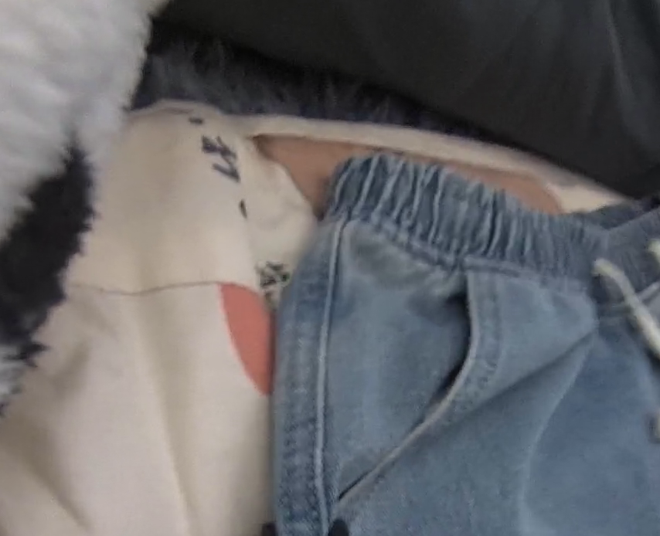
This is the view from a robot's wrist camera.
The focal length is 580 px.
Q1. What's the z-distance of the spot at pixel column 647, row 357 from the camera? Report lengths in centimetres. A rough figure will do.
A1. 27 centimetres

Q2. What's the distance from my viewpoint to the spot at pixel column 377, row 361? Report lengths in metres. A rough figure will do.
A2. 0.19 metres

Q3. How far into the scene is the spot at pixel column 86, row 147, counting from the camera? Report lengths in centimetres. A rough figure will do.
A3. 10 centimetres

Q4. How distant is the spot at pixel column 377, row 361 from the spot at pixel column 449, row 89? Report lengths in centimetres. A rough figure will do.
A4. 20 centimetres

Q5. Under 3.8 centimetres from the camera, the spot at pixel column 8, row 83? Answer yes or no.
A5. no

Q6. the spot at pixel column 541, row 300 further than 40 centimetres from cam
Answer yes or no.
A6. no

